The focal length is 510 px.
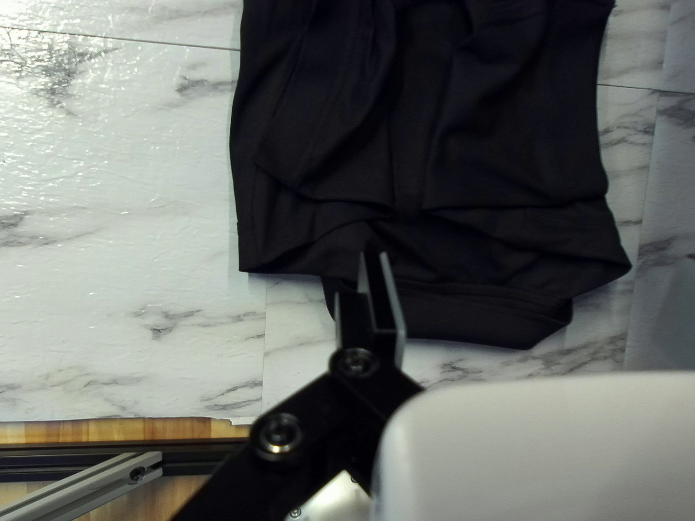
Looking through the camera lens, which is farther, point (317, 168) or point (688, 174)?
point (688, 174)

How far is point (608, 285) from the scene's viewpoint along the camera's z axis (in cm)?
44.0

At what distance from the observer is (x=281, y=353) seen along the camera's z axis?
15.32 inches

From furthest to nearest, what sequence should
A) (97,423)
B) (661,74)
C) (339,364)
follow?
(661,74) > (97,423) > (339,364)

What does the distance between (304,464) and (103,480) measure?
0.993ft

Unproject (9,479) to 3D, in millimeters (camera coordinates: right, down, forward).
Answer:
(-246, 160, 352)

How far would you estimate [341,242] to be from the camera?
1.157 feet

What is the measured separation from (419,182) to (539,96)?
11.3 centimetres

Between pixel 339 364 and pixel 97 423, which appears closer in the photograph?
pixel 339 364

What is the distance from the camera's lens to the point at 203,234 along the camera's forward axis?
36.5 cm

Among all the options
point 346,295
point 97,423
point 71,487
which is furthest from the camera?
point 97,423

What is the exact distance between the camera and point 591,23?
385 mm

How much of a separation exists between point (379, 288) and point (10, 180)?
0.322 metres

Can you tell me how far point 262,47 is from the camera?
13.57 inches

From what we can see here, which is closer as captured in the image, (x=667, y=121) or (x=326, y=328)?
(x=326, y=328)

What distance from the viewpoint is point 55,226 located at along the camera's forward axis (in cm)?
34.3

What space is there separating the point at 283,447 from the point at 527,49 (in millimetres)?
361

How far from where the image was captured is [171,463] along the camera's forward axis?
14.80 inches

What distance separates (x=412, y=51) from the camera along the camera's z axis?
0.372 meters

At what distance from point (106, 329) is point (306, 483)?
31.2cm

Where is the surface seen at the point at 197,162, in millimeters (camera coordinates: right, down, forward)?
(-107, -70, 358)

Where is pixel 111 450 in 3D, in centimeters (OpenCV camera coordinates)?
(-17.8, 14.3, 37.1)

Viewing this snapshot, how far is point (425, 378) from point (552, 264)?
0.133 meters
